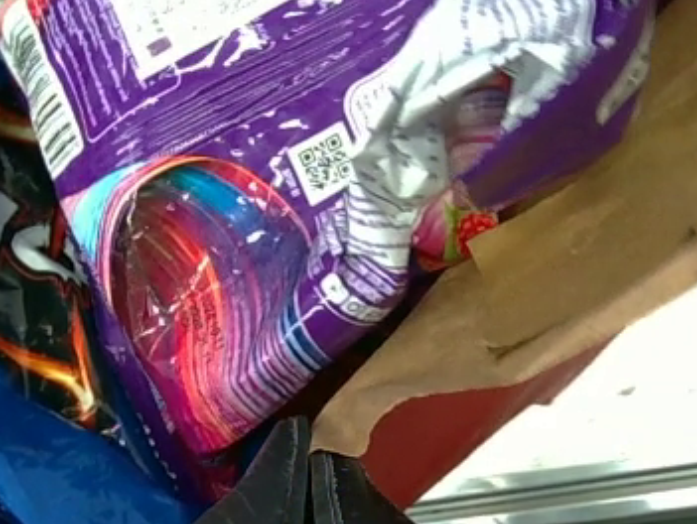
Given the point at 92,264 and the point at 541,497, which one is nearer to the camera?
the point at 92,264

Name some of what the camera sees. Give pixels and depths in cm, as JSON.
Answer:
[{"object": "purple bag", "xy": [322, 155], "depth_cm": 13.6}]

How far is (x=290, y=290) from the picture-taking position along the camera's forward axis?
0.14 m

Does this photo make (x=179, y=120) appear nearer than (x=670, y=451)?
Yes

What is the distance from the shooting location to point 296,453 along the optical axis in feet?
0.40

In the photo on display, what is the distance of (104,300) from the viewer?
0.513 feet

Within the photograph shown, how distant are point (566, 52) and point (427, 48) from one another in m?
0.02

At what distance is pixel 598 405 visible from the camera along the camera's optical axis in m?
0.34

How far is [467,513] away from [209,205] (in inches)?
10.31

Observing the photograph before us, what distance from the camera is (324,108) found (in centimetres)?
13.6

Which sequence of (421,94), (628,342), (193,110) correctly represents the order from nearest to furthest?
(421,94)
(193,110)
(628,342)

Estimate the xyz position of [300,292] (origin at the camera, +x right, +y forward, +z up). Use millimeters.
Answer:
(-8, 135, -5)

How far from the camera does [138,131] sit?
15.0 cm

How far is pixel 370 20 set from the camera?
0.14 m

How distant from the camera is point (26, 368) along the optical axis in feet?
0.52

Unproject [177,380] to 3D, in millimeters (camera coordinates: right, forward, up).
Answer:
(-33, 150, -23)

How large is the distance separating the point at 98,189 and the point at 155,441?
0.169ft
